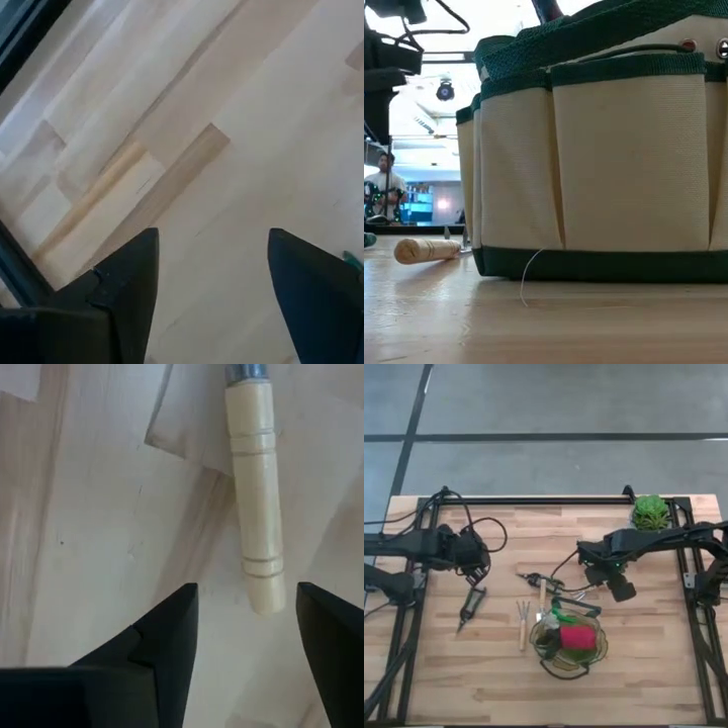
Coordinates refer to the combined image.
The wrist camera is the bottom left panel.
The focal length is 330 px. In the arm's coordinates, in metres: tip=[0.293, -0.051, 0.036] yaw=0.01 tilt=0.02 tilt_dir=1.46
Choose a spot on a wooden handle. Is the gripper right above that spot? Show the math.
Wooden handle: at (254, 495)
Spot straight below the gripper: (248, 564)
Offset right in the picture ≈ 0.001 m
Offset up in the picture ≈ 0.029 m
Picture right, in the arm's axes = (cos(yaw), sin(yaw)) = (cos(0.01), sin(0.01)) = (1.000, 0.010)
Picture up, in the arm's axes = (-sin(yaw), cos(yaw)) = (-0.010, 1.000)
Move = offset right · picture right + offset up · picture up = 0.001 · (1.000, 0.010) + 0.029 · (-0.010, 1.000) = (0.001, 0.029) m
Goal = tip + move = (0.293, -0.051) + (0.001, 0.029) = (0.294, -0.022) m
Length of the move = √(0.001² + 0.029²) = 0.029 m
Lined up (within 0.02 m)? 0.029 ≥ 0.02, so no
